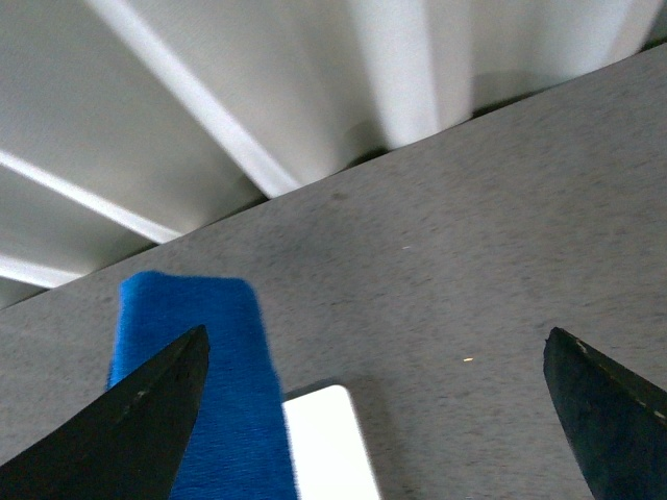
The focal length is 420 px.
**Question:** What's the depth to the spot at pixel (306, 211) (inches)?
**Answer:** 16.1

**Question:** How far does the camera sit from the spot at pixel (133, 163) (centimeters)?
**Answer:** 34.7

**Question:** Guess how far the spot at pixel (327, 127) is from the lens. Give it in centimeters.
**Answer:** 36.9

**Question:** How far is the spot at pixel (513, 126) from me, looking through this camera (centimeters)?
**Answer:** 37.7

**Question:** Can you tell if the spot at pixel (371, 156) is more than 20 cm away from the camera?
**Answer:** yes

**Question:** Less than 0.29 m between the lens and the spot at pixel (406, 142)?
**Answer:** no

